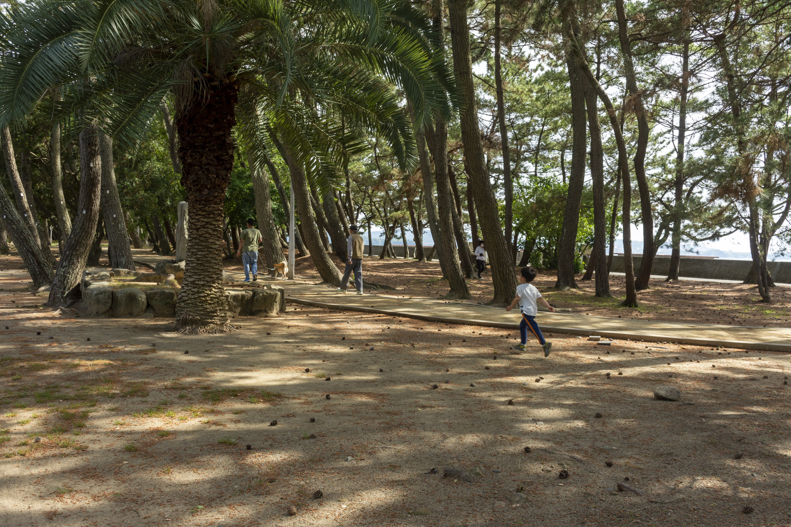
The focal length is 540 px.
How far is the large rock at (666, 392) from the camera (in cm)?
605.5
